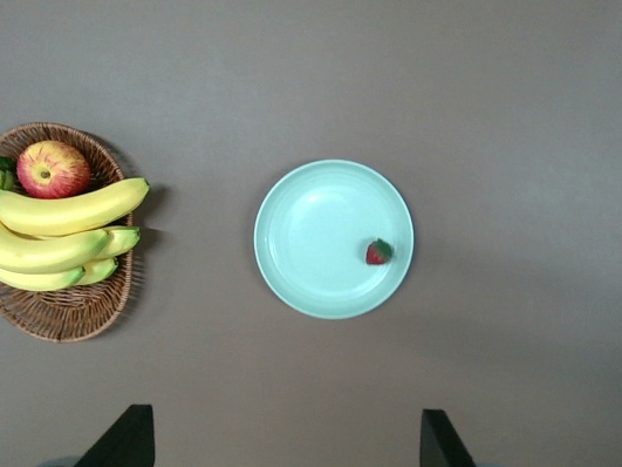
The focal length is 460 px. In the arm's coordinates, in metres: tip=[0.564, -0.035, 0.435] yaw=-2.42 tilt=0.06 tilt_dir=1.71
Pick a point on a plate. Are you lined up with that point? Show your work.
Plate: at (319, 220)
Where the gripper would land: (320, 264)
Error right in the picture: about 0.000 m
Error up in the picture: about 0.057 m
Picture right, in the arm's axes = (cos(yaw), sin(yaw)) = (cos(-2.42), sin(-2.42)) = (-0.751, -0.661)
Picture up, in the arm's axes = (-sin(yaw), cos(yaw)) = (0.661, -0.751)
Move = error right * picture right + error up * picture up = 0.000 * (-0.751, -0.661) + 0.057 * (0.661, -0.751) = (0.038, -0.043) m
Goal = tip + move = (0.564, -0.035) + (0.038, -0.043) = (0.602, -0.078) m
Distance to move = sqrt(0.038^2 + (-0.043)^2) = 0.057 m
Lined up (within 0.02 m)? 0.057 >= 0.02, so no
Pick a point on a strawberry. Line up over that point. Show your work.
Strawberry: at (378, 252)
Where the gripper would land: (320, 264)
Error right in the picture: about 0.074 m
Error up in the picture: about 0.016 m
Picture right, in the arm's axes = (cos(yaw), sin(yaw)) = (cos(-2.42), sin(-2.42)) = (-0.751, -0.661)
Picture up, in the arm's axes = (-sin(yaw), cos(yaw)) = (0.661, -0.751)
Move = error right * picture right + error up * picture up = 0.074 * (-0.751, -0.661) + 0.016 * (0.661, -0.751) = (-0.045, -0.061) m
Goal = tip + move = (0.564, -0.035) + (-0.045, -0.061) = (0.519, -0.096) m
Distance to move = sqrt((-0.045)^2 + (-0.061)^2) = 0.076 m
Already lined up (within 0.02 m)? 0.076 >= 0.02, so no
